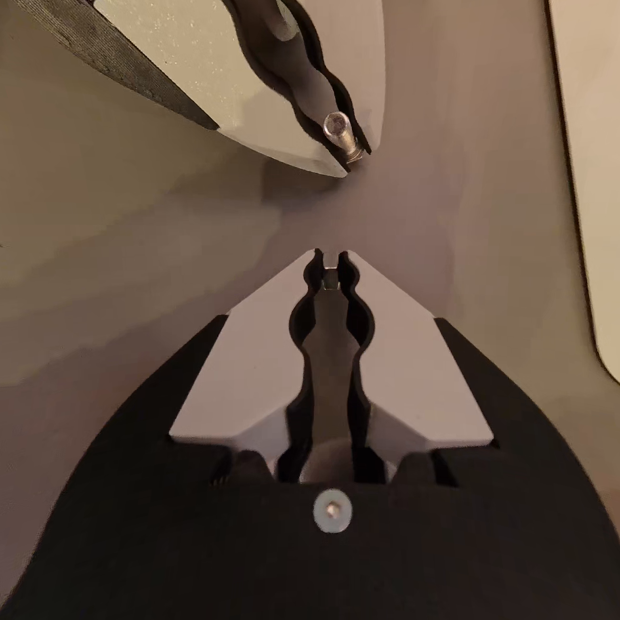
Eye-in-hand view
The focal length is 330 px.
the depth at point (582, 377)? About 145 mm.
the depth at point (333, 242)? About 152 mm.
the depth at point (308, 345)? About 157 mm.
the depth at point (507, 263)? About 145 mm.
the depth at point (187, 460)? About 64 mm.
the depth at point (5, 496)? About 175 mm.
